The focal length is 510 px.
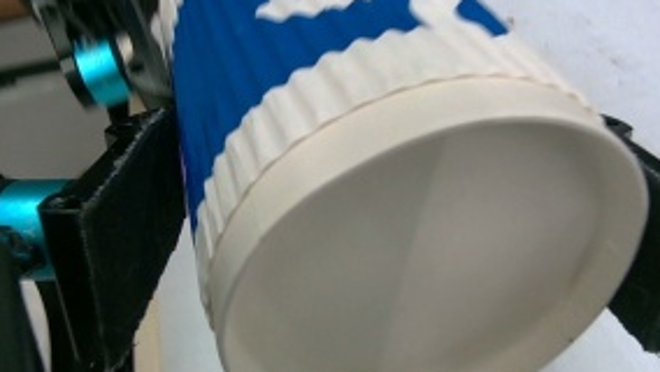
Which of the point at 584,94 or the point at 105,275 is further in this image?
the point at 584,94

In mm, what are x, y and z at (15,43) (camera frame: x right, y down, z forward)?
(-961, -436, 1496)

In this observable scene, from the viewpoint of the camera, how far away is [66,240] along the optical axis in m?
0.073

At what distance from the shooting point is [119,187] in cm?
8.0

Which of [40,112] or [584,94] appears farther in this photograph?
[40,112]

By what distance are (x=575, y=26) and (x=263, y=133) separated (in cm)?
35.1

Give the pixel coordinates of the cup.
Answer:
(410, 261)

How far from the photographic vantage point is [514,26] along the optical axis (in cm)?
35.2

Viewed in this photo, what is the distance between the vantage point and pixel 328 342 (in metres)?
0.073

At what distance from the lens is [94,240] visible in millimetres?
74

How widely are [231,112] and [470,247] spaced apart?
0.122 feet

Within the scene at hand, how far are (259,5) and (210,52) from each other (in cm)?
1.1

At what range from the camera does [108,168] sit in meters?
0.081

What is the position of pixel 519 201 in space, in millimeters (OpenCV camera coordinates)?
(25, 2, 67)

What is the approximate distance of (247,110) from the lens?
0.065m

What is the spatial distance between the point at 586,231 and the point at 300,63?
1.87 inches

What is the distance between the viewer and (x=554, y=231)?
7.2 cm

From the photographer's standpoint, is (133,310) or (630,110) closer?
(133,310)
